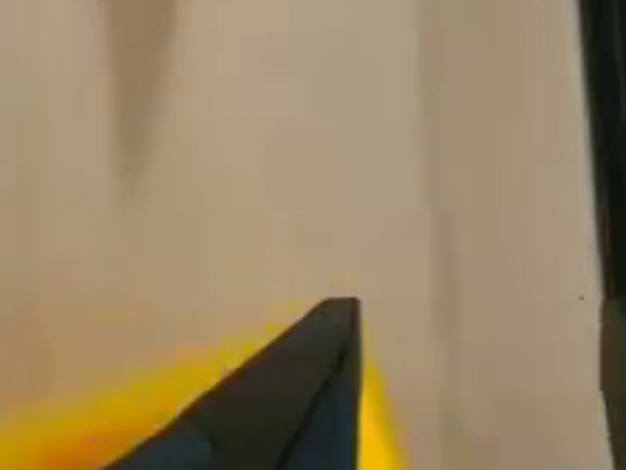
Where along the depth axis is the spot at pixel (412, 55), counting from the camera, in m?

I'd say 0.223 m.

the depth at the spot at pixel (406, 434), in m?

0.212 m, roughly.

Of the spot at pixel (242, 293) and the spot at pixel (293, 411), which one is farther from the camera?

The spot at pixel (242, 293) is deeper.

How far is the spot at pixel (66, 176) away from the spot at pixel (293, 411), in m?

They're about 0.127 m apart.

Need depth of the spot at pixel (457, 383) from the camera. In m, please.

Around 0.218 m.

